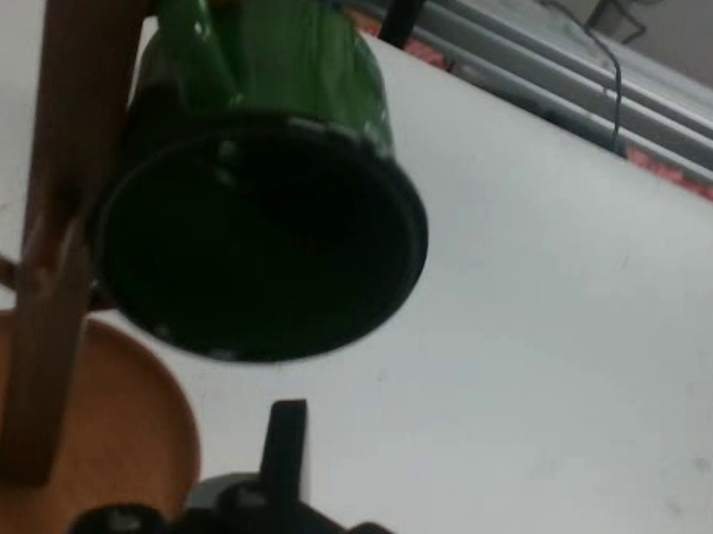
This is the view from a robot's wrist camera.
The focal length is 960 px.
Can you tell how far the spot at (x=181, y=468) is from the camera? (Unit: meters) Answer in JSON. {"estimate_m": 0.465}
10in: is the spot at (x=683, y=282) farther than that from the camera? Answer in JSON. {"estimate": true}
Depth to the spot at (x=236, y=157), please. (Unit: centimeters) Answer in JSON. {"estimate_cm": 31.1}
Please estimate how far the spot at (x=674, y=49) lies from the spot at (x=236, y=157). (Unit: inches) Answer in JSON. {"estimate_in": 36.2}
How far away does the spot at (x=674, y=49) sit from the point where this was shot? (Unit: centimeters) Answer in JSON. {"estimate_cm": 110.9}
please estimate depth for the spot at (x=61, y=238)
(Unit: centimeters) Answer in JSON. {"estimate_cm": 25.6}
